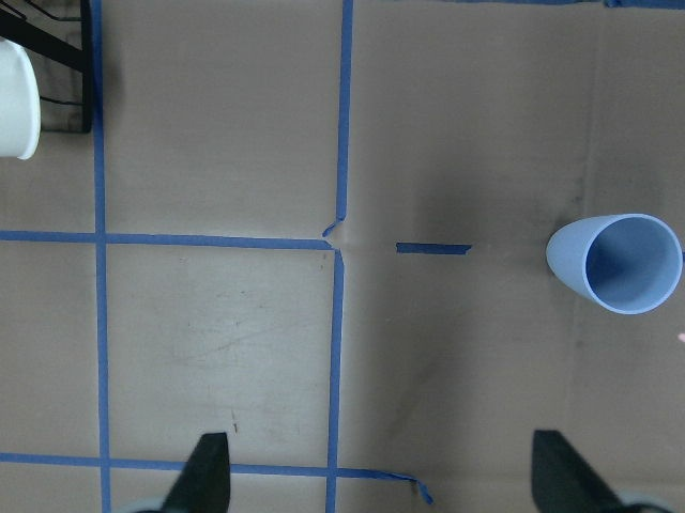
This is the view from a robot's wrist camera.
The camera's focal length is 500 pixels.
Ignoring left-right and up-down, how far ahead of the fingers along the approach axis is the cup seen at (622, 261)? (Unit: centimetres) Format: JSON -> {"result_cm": 29.7}
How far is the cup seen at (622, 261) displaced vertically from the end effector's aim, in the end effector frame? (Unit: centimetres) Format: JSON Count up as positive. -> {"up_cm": 2.4}
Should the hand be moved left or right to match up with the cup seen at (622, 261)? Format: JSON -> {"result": "right"}
